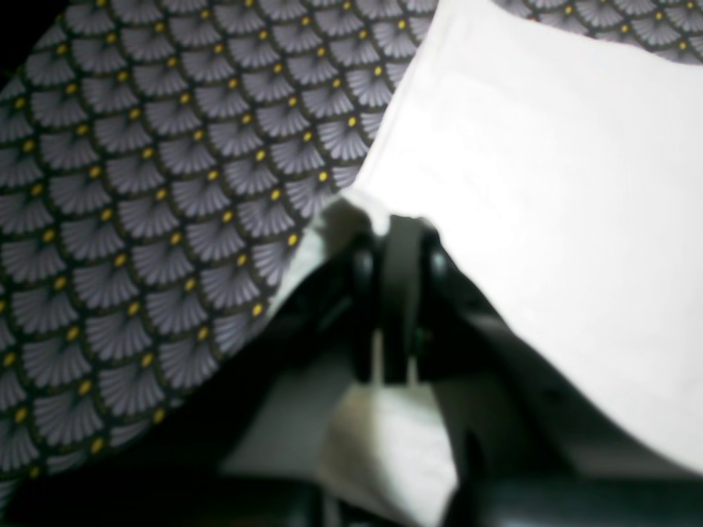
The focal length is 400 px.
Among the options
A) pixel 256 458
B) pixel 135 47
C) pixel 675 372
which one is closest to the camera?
pixel 256 458

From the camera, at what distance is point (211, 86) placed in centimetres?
25.0

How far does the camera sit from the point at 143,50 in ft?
0.851

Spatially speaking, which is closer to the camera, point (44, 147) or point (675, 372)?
point (675, 372)

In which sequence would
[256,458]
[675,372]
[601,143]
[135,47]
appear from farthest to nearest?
1. [135,47]
2. [601,143]
3. [675,372]
4. [256,458]

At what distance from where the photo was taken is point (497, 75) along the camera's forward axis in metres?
0.244

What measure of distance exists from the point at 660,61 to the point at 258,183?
271 mm

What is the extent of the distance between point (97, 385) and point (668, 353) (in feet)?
0.941

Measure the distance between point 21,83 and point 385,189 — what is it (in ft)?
0.749

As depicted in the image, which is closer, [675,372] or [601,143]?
[675,372]

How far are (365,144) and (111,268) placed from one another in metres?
0.151

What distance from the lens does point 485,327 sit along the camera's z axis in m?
0.076

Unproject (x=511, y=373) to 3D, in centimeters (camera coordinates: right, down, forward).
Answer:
(2.7, 1.9, 6.5)

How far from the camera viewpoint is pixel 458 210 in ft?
0.716

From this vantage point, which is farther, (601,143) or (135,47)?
(135,47)

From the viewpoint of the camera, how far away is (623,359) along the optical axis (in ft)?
0.630

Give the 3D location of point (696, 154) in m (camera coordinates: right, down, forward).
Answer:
(0.212, -0.067, 0.224)

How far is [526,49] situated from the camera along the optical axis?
0.249 meters

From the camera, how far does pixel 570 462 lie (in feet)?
0.157

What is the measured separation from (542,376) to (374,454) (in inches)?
5.18

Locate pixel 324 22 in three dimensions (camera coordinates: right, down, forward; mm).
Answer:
(-17, -157, 262)

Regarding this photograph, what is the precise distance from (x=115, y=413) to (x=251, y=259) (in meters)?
0.094

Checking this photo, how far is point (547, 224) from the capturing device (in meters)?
0.214
